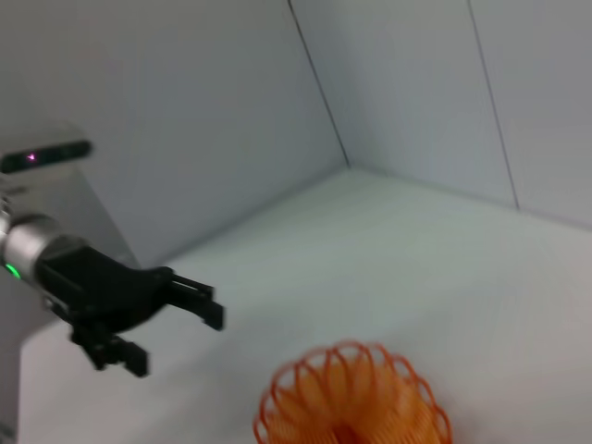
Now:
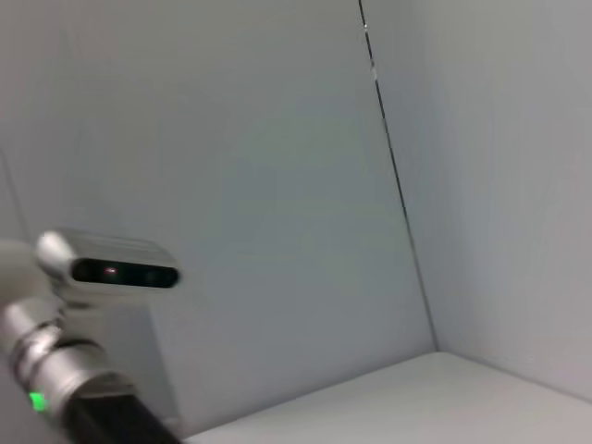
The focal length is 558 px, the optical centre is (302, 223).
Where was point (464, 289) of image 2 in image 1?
[362, 112]
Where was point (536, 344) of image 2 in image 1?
[419, 153]
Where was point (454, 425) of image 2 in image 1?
[356, 229]
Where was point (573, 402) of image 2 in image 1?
[444, 197]
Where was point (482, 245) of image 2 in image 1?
[370, 73]
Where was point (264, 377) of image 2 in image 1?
[201, 215]
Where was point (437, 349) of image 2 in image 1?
[347, 164]
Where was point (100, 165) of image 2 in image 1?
out of view
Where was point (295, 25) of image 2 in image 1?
out of view
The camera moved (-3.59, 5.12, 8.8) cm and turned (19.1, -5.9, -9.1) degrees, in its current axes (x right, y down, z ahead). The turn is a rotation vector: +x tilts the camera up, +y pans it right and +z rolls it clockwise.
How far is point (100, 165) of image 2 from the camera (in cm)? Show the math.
Same point in image 1: out of view, so can't triangulate
Depth ~ 73.4 cm
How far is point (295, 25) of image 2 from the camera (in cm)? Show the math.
Same point in image 1: out of view, so can't triangulate
Depth ~ 79.9 cm
